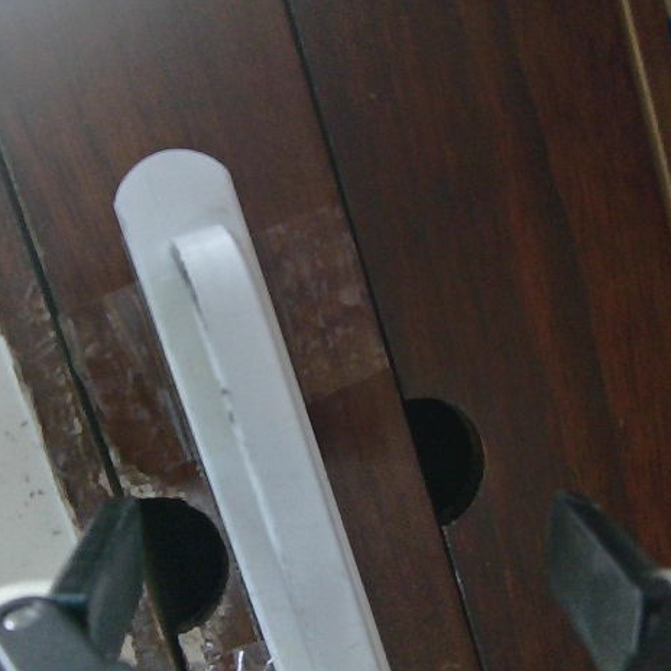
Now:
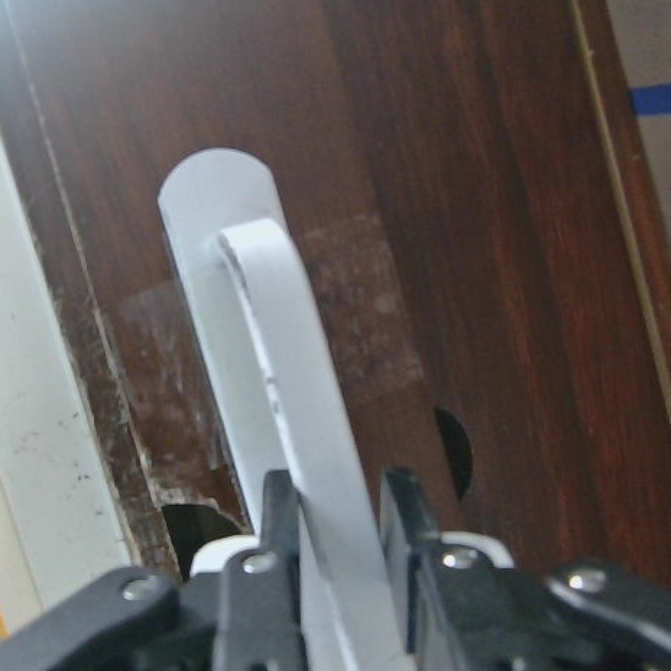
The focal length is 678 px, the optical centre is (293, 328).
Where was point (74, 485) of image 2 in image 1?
[26, 502]
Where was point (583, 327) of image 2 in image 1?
[613, 304]
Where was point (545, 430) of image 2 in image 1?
[569, 422]
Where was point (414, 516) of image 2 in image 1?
on the gripper
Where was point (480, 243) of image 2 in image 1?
[493, 210]
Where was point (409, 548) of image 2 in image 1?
on the gripper
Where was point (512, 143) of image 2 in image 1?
[530, 90]
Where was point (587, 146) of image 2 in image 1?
[619, 90]
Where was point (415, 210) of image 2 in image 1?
[415, 173]
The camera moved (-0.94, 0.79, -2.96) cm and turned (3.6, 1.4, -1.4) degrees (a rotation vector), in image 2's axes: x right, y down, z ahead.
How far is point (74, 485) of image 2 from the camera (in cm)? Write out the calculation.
Match in image 1: (26, 502)
Lens distortion: small
With the camera's turn undone = (26, 502) rotated by (-3.6, -1.4, 1.4) degrees = (-3, 543)
Parallax in x = -3 - 74 = -77 px
Pixels from centre = -3 - 293 = -296 px
Depth = (focal length · move right - pixels from centre · move ahead) / parallax = (678 · (-0.94) - (-296) · (-2.96)) / (-77) = (-637.32 - 876.16) / (-77) = -1513.48 / (-77) = 19.7 cm
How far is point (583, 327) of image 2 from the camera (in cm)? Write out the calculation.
Match in image 1: (613, 304)
Lens distortion: small
With the camera's turn undone = (613, 304) rotated by (-3.6, -1.4, 1.4) degrees = (593, 354)
Parallax in y = 354 - 327 = 27 px
Pixels from centre = 354 - 328 = 26 px
Depth = (focal length · move down - pixels from centre · move ahead) / parallax = (678 · 0.79 - 26 · (-2.96)) / 27 = (535.62 - (-76.96)) / 27 = 612.58 / 27 = 22.7 cm
